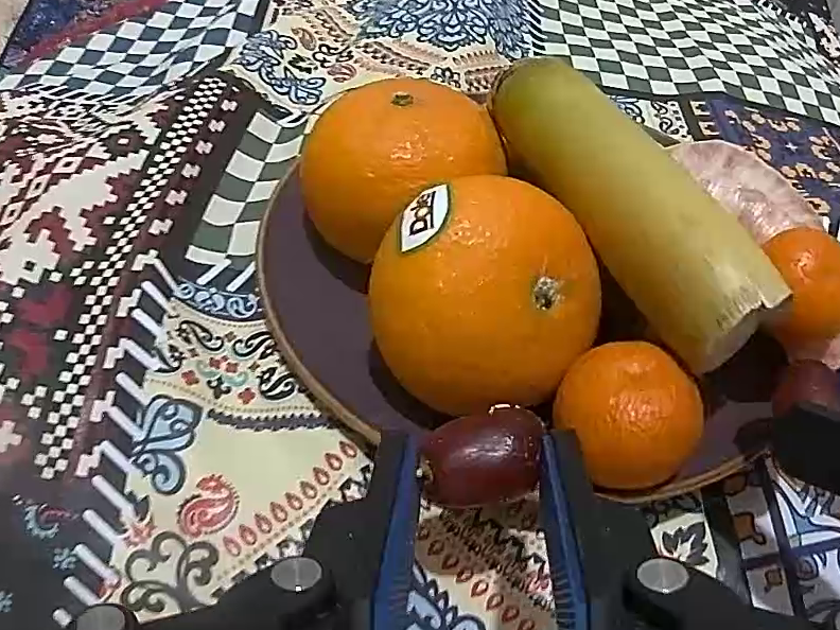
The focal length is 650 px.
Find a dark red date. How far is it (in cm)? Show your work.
Position in the image: (484, 441)
Edge pixels: (475, 416), (496, 504)
Size in the image = √((496 - 475)² + (504 - 416)²) = 90 px
Actual size ≈ 1.8 cm
Distance from the camera = focal length · actual size / size in the image = 650 · 1.8 / 90 = 13.0 cm
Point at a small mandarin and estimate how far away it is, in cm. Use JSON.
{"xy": [627, 415], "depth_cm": 14.5}
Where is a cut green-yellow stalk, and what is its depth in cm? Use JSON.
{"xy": [632, 208], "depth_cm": 16.0}
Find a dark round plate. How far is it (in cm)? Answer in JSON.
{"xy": [314, 303], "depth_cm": 19.0}
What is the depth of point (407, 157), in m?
0.183
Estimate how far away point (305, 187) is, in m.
0.195
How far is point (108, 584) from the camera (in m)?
0.129
